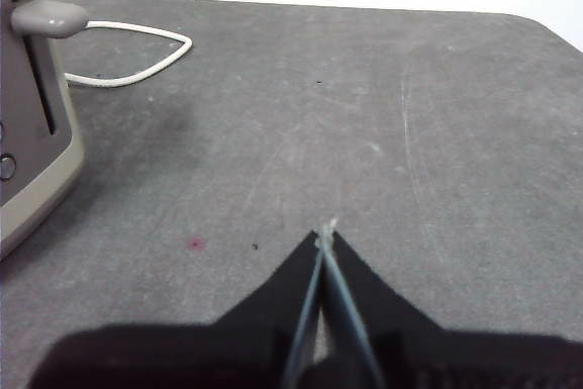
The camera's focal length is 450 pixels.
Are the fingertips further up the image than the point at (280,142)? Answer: no
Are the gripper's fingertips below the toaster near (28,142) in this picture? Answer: yes
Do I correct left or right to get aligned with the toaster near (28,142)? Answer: left
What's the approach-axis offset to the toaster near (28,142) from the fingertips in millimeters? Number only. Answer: 119
